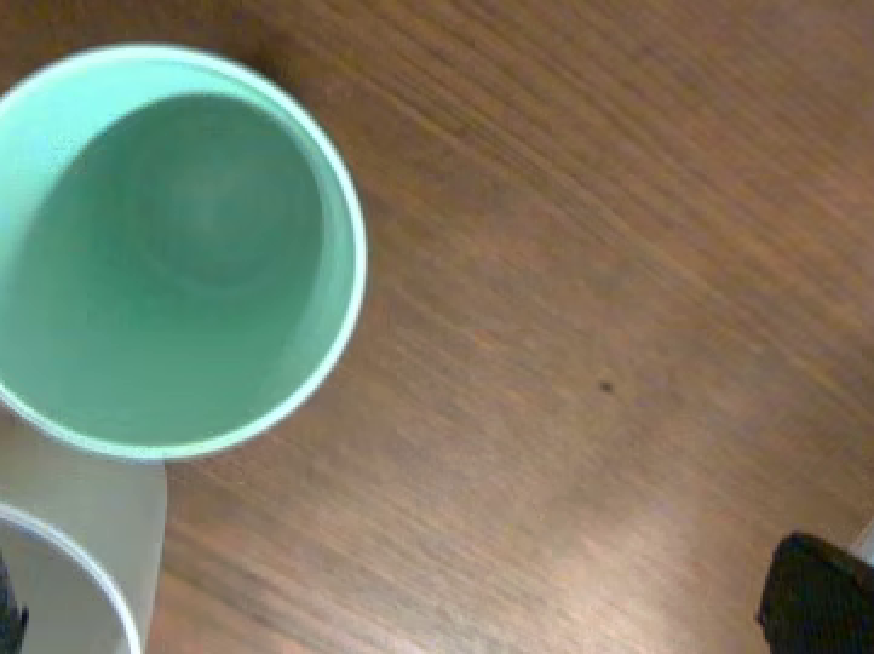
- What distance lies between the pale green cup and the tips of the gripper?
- 15.6 centimeters away.
